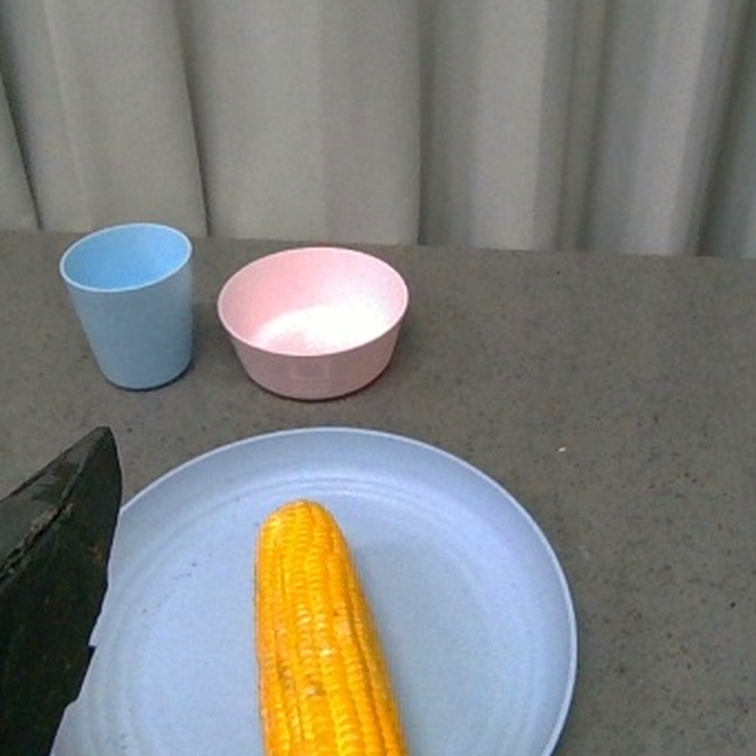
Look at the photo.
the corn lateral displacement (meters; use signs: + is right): -0.033
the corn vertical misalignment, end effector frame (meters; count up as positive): -0.231
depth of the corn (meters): 0.325
